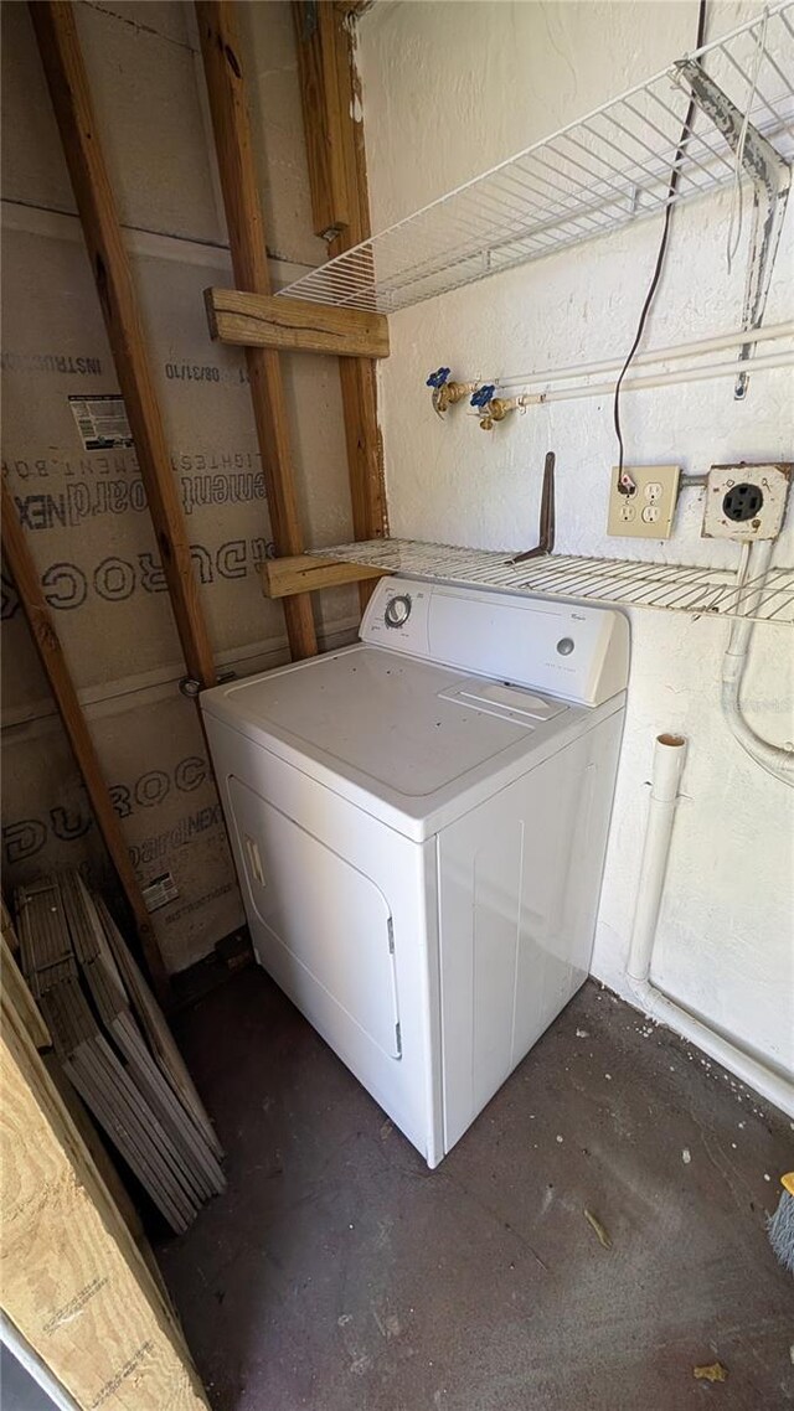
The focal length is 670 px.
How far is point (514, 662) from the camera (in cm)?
145.3
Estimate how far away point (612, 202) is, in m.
1.19
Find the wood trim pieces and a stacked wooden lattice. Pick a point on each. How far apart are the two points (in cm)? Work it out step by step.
Wood trim pieces: at (294, 325), depth ≈ 151.0 cm
Stacked wooden lattice: at (118, 1044), depth ≈ 123.2 cm
Difference in the image plane ≈ 150.3 cm
Depth difference = 151.0 - 123.2 = 27.8 cm
Straight-line distance = √(difference in the image plane² + depth difference²) = √(150.3² + 27.8²) = 152.8 cm
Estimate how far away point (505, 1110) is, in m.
1.50
